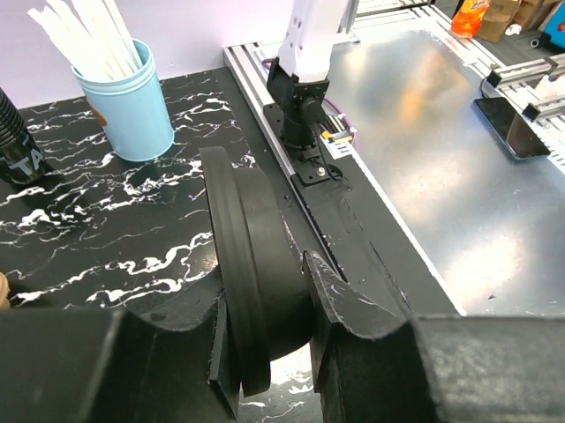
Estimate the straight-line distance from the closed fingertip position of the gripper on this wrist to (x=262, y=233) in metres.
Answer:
0.053

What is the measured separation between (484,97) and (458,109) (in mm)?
79

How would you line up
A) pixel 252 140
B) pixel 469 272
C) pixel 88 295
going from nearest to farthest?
pixel 88 295, pixel 469 272, pixel 252 140

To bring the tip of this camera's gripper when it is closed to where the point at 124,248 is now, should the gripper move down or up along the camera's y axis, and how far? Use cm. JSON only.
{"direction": "down", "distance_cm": 2.8}

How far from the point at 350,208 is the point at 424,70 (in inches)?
16.68

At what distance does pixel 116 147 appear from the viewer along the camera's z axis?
556 millimetres

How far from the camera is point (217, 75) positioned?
719 mm

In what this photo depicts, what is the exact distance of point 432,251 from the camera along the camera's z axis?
0.509 meters

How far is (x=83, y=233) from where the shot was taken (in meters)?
0.498

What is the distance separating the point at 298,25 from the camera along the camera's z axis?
437 millimetres

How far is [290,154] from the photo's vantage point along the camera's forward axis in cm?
58.5

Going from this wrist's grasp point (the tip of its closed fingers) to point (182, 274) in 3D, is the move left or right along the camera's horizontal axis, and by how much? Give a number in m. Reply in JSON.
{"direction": "left", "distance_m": 0.138}

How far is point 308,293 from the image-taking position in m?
0.105

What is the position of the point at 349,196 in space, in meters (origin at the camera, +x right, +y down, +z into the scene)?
(0.105, -0.030, 0.554)

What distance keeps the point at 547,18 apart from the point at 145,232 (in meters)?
2.951

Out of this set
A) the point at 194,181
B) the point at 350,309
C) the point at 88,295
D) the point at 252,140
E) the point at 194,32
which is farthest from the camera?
the point at 194,32

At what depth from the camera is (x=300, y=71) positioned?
466mm

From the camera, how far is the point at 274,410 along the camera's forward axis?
1.282ft

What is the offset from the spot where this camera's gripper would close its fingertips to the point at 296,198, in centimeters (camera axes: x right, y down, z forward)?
(2.2, -4.5, 40.6)

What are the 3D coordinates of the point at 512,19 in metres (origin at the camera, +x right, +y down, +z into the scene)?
(1.553, -1.327, 2.314)

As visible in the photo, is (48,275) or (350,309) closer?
(350,309)

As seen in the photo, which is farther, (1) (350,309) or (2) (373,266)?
(2) (373,266)

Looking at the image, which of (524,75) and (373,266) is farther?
(524,75)

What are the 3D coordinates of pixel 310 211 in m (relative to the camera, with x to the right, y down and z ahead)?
(0.041, -0.004, 0.537)

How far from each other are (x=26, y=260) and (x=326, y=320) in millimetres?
540

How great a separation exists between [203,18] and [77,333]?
786mm

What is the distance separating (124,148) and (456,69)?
0.710m
